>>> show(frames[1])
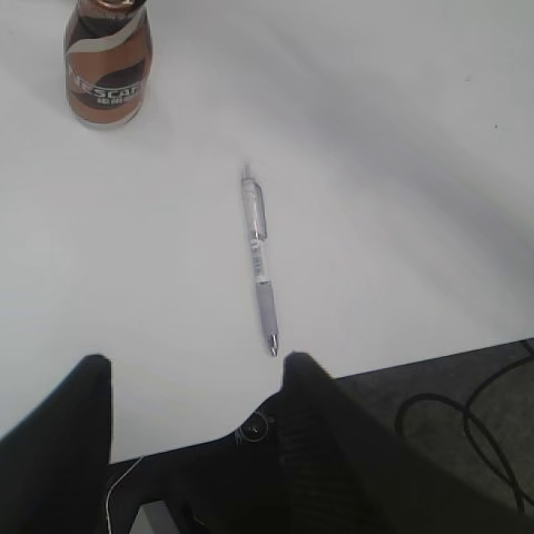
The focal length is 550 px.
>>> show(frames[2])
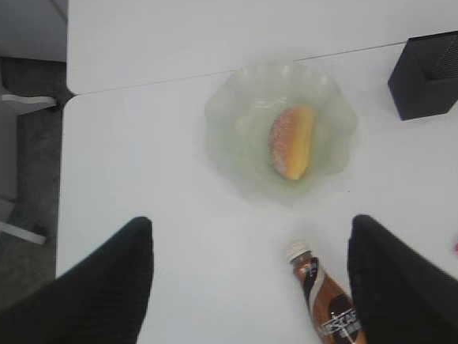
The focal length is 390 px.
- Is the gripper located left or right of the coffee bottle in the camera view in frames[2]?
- Left.
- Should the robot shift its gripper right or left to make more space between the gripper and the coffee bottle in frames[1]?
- Right.
